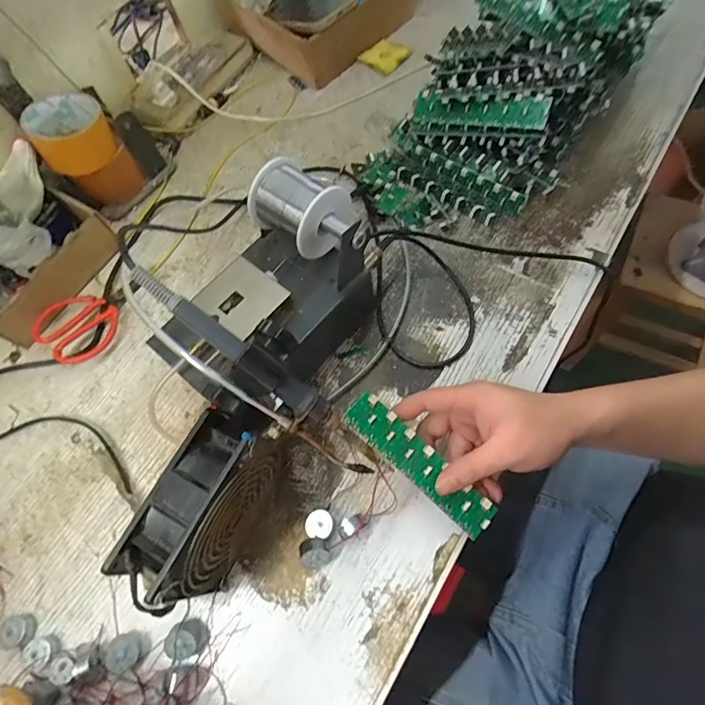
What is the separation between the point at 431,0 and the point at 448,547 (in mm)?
702

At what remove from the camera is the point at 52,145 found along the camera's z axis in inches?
19.33

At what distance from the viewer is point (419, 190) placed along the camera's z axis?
1.682 ft

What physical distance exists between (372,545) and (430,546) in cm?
4.8

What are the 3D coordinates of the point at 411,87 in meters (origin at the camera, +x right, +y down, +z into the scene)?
(0.073, -0.327, 0.567)

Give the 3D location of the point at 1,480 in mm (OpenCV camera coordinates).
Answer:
(-334, 122, 437)

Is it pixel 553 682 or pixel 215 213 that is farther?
pixel 215 213

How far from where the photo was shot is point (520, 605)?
0.445m

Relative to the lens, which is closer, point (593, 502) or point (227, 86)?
point (593, 502)

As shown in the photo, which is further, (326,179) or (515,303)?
(326,179)

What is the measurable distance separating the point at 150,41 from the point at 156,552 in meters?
0.720

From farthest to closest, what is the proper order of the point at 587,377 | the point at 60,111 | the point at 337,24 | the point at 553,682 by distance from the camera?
the point at 587,377 > the point at 337,24 > the point at 60,111 > the point at 553,682

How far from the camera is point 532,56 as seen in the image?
44.1 cm

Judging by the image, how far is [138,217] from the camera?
56.2cm

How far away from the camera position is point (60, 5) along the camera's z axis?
0.498 m

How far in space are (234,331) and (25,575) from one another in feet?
0.928

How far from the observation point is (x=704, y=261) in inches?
29.83

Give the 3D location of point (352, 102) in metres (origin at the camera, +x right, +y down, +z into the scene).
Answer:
(0.000, -0.319, 0.586)

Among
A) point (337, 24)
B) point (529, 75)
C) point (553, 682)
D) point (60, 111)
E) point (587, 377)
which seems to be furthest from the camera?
point (587, 377)

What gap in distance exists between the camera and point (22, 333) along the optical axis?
1.592 feet

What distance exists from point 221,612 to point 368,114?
0.567 metres

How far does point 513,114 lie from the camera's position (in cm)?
45.1

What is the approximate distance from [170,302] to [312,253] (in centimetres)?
14.8
